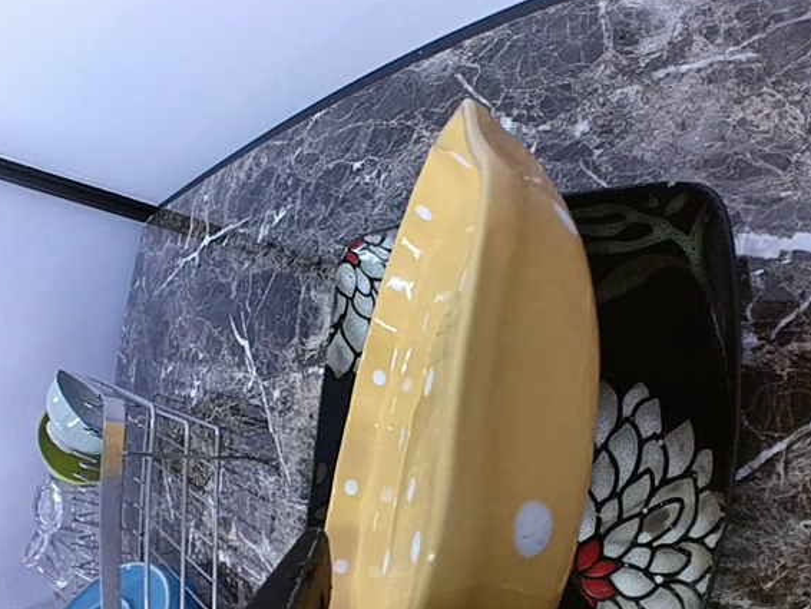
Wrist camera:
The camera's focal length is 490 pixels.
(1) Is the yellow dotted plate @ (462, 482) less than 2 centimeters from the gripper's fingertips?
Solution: no
